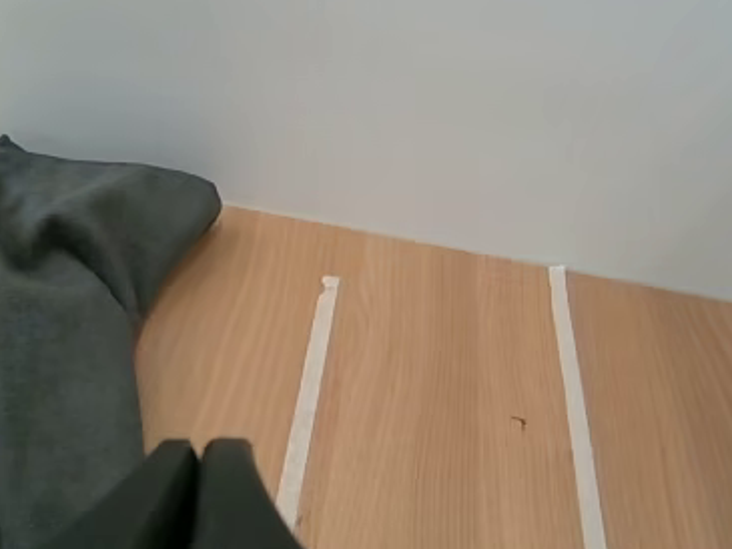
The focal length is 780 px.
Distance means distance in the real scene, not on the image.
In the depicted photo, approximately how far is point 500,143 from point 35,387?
1.081 ft

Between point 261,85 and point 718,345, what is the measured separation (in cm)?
36.3

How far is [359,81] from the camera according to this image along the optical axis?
1.656 ft

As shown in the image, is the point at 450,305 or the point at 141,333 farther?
the point at 450,305

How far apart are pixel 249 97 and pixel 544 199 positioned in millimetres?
217

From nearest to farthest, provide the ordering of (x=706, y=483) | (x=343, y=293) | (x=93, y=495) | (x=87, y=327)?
(x=93, y=495), (x=87, y=327), (x=706, y=483), (x=343, y=293)

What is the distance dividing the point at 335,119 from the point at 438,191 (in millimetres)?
91

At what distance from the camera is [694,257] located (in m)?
0.578

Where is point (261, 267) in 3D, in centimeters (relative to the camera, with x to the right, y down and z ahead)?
(-7.4, -0.5, 54.1)

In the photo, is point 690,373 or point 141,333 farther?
point 690,373

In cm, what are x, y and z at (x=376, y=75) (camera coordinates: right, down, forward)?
(0.6, -12.9, 50.1)

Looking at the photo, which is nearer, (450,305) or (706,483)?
(706,483)

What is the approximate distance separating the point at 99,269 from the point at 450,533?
0.250 meters

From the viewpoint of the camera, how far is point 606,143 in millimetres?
521

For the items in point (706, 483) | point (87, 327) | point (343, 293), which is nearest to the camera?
point (87, 327)

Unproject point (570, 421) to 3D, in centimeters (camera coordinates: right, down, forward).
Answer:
(12.4, 9.0, 48.9)

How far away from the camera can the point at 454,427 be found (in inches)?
18.42

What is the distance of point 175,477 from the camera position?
9.7 centimetres

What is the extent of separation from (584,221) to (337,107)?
0.636ft

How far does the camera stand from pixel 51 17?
19.31 inches

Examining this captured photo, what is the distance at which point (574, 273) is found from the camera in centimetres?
59.4

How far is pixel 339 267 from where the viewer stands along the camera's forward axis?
0.555 meters

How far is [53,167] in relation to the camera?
513mm
